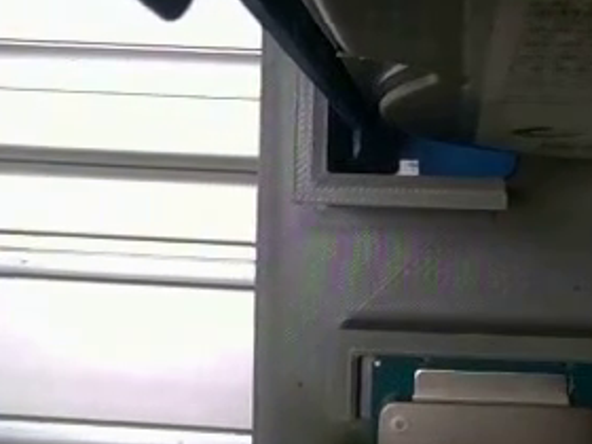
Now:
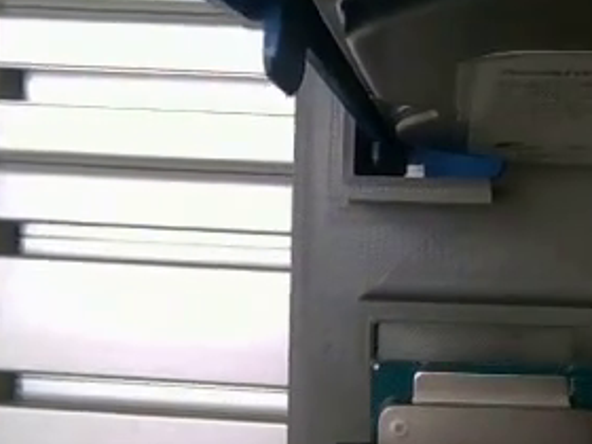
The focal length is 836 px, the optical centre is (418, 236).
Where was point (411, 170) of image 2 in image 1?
[403, 166]
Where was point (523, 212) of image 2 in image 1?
[544, 219]
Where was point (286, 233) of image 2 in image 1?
[251, 243]
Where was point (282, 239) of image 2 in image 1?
[247, 251]
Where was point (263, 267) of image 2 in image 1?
[226, 284]
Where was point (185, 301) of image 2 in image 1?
[130, 326]
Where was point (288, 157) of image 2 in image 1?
[254, 150]
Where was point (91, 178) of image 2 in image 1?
[17, 176]
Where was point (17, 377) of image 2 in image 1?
out of view
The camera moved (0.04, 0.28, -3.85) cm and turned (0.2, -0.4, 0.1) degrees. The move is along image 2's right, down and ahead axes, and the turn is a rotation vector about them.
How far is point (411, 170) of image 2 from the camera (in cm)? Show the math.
Match in image 1: (403, 166)
Lens distortion: small
Corrected for the turn = (403, 166) rotated by (-0.2, 0.4, -0.1) degrees = (409, 169)
Parallax in x = 409 - 411 = -2 px, too small to triangulate
Depth ≈ 19.5 cm
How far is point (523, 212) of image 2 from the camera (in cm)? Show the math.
Match in image 1: (544, 219)
Lens distortion: small
Corrected for the turn = (544, 219) rotated by (-0.2, 0.4, -0.1) degrees = (550, 222)
Parallax in x = 550 - 523 = 27 px
Pixels from centre = 550 - 418 = 132 px
Depth = (focal length * move right - pixels from centre * move ahead) / parallax = (836 * 0.04 - 132 * (-3.85)) / 27 = (33.44 - (-508.2)) / 27 = 541.64 / 27 = 20.1 cm
